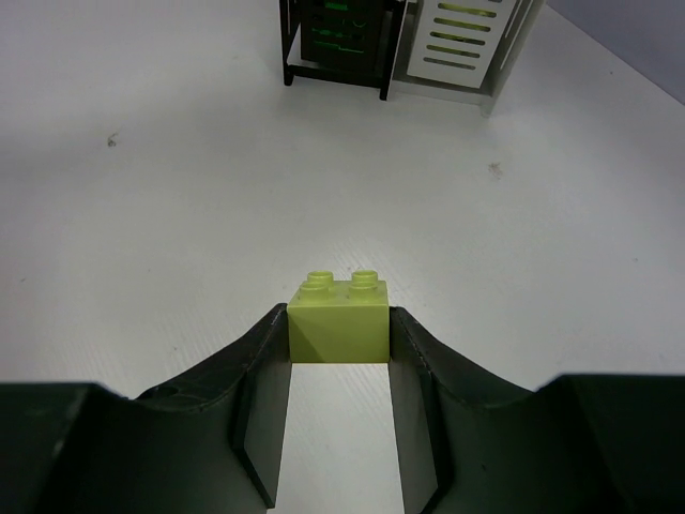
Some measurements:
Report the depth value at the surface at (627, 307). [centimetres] Approx. 32.9 centimetres
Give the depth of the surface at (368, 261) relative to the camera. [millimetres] Approx. 336 millimetres
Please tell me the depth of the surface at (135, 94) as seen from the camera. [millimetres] Approx. 418 millimetres
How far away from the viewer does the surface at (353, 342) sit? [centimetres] Approx. 13.1 centimetres
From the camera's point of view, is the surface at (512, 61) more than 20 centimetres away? Yes
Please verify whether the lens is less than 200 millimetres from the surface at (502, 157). No
